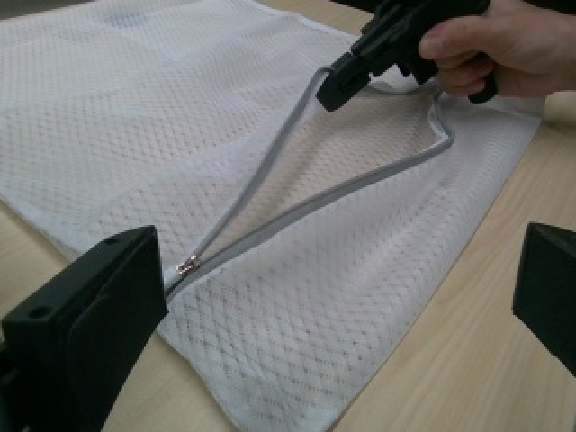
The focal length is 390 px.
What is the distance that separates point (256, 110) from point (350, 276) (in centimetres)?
17.6

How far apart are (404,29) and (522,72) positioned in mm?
102

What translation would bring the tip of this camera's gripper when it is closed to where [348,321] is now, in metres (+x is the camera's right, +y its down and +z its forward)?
(0.017, 0.045, 0.079)

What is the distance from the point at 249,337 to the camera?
0.181m

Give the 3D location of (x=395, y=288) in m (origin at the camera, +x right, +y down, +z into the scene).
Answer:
(0.058, 0.039, 0.209)

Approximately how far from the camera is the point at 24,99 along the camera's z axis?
1.042 feet

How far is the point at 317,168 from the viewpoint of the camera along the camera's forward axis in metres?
0.274

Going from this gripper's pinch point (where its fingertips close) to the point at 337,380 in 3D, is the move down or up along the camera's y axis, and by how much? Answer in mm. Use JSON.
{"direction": "down", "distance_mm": 65}

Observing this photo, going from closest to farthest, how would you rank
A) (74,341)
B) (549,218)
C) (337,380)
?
(74,341) → (337,380) → (549,218)

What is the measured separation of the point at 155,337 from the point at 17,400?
13.3 centimetres

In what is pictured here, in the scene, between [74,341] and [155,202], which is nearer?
[74,341]

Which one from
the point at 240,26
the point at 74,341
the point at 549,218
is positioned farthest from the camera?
the point at 240,26

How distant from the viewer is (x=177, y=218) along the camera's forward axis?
0.233 m

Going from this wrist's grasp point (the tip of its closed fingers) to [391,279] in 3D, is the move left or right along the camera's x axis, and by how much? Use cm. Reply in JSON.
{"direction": "right", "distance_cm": 4.4}

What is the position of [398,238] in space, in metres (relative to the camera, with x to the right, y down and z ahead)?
(0.067, 0.014, 0.235)

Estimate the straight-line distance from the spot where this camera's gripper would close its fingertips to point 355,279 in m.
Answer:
0.105

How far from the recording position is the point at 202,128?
30.3 cm

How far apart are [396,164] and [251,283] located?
5.79 inches

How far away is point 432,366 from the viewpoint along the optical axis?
0.180m

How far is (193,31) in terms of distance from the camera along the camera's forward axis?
1.445 feet

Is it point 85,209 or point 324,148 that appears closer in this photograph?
point 85,209

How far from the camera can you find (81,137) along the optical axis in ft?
0.936

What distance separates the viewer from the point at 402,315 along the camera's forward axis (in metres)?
0.198

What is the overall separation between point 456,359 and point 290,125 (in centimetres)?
20.3

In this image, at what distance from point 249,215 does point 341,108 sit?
14.4 centimetres

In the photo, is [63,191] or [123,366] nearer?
[123,366]

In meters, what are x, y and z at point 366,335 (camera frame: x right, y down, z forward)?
(0.038, 0.058, 0.188)
